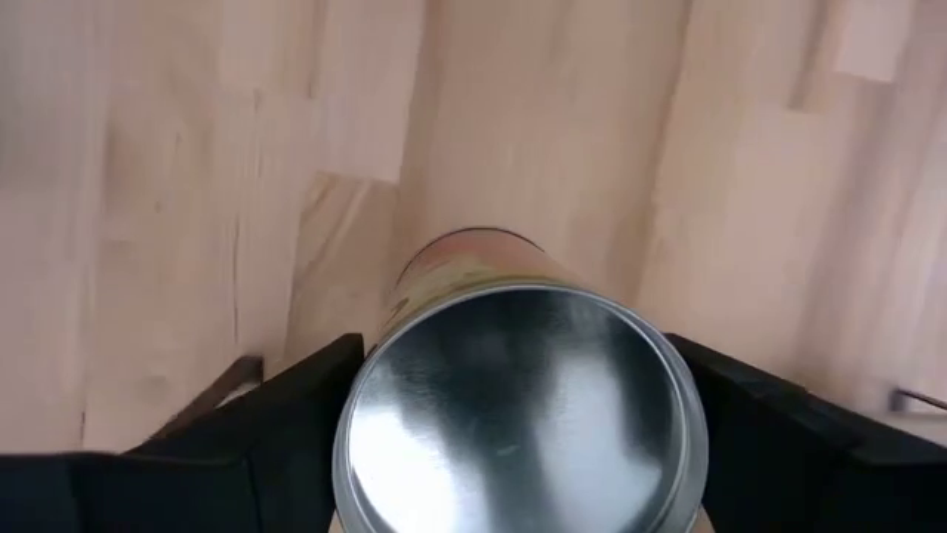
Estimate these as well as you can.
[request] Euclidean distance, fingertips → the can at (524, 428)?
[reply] 1.7 centimetres
